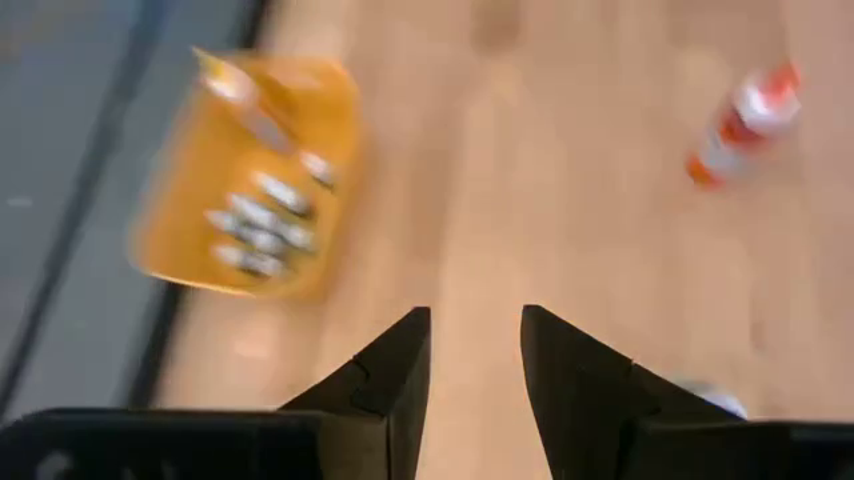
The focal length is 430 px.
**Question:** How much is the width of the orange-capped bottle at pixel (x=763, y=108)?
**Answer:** 3.3 centimetres

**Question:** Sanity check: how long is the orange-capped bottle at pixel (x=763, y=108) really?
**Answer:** 10.7 centimetres

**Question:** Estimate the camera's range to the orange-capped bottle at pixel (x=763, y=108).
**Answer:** 27.0 centimetres

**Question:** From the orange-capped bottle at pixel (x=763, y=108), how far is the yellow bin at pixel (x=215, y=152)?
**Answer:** 43.0 centimetres

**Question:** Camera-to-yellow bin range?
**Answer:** 39.8 centimetres

